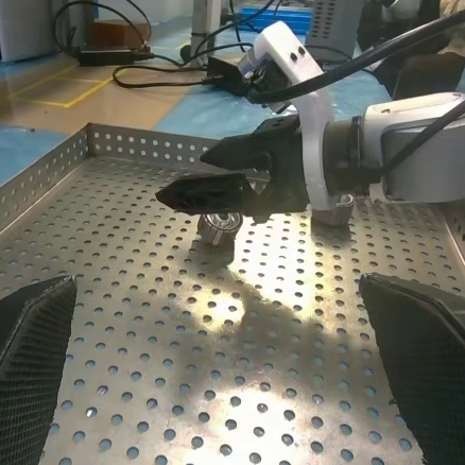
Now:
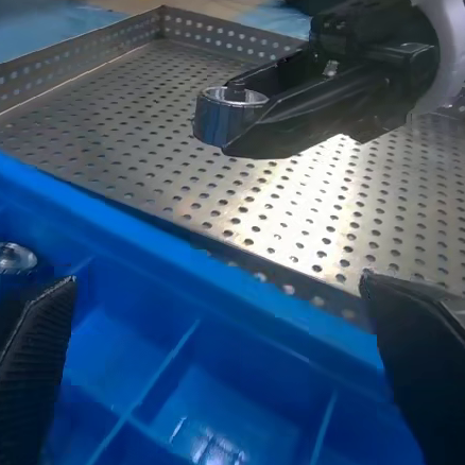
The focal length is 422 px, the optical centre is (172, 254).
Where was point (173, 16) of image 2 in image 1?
[102, 133]
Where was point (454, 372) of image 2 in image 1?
on the gripper
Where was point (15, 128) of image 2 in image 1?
out of view
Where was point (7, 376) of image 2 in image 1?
on the gripper
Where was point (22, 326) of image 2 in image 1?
on the gripper
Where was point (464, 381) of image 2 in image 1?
on the gripper
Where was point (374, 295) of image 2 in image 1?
on the gripper
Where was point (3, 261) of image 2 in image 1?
out of view
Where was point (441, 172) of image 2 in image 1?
[435, 280]
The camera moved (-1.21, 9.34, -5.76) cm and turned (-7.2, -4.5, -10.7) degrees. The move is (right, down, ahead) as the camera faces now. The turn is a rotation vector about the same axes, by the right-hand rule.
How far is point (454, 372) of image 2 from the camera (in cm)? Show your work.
Match in image 1: it moves with the camera, so can't triangulate
Depth ≈ 6.8 cm
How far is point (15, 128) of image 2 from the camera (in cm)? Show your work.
Match in image 1: out of view, so can't triangulate
Depth ≈ 35.1 cm
